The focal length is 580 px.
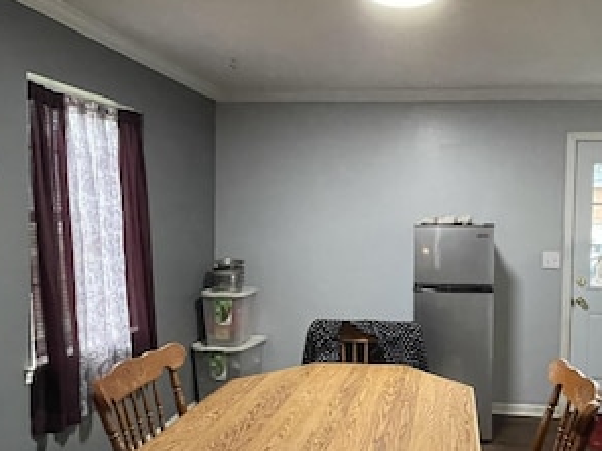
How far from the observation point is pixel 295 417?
1.86m

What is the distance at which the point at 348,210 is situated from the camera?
13.9 feet

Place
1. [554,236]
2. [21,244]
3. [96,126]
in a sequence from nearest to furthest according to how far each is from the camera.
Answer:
[21,244]
[96,126]
[554,236]

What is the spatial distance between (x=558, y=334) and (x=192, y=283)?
2.59 meters

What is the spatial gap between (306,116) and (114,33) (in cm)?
153

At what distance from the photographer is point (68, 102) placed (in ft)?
9.59

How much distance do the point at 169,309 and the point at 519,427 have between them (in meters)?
2.44

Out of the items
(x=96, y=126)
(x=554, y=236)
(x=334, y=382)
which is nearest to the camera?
(x=334, y=382)

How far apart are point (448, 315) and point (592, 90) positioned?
6.02ft

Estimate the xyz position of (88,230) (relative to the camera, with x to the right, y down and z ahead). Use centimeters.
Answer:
(-101, 3, 305)

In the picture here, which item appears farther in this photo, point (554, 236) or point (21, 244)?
point (554, 236)

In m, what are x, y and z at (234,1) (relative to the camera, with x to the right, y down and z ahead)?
(-0.25, -0.94, 2.53)

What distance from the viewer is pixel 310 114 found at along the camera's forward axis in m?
4.30

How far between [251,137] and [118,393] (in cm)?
282

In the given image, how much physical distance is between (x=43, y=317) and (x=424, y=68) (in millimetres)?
2414

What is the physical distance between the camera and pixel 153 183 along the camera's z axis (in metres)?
3.68

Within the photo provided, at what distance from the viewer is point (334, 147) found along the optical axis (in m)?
4.25

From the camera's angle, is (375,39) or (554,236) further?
(554,236)

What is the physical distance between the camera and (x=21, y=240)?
2.63 m

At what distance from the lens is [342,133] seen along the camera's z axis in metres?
4.23

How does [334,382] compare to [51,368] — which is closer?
[334,382]

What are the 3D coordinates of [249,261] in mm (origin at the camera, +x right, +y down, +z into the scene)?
(-353, 276, 4443)

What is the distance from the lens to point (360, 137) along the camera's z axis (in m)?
4.20
